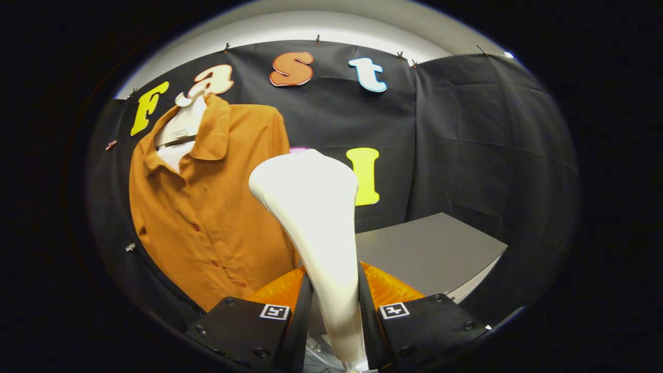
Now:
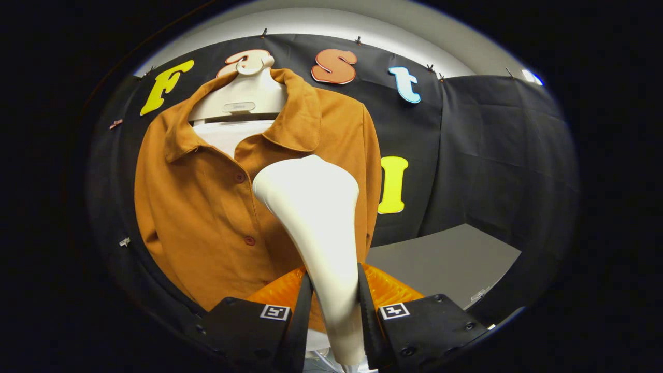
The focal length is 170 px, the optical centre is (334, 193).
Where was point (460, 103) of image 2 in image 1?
[434, 86]
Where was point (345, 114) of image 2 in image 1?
[252, 123]
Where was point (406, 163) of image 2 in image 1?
[376, 154]
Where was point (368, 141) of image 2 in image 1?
[275, 141]
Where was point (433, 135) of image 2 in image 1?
[407, 122]
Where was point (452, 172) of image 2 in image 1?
[431, 159]
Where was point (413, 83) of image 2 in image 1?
[378, 72]
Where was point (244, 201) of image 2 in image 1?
[189, 199]
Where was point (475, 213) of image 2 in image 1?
[461, 200]
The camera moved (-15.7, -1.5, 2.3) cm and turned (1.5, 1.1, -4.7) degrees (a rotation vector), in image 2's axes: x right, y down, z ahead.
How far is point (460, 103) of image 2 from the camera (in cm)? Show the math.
Same point in image 1: (434, 86)
Lens distortion: too large to triangulate
Depth by eye: about 74.6 cm
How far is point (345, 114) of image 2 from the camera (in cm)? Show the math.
Same point in image 1: (252, 123)
Lens distortion: too large to triangulate
Depth by eye: about 23.1 cm
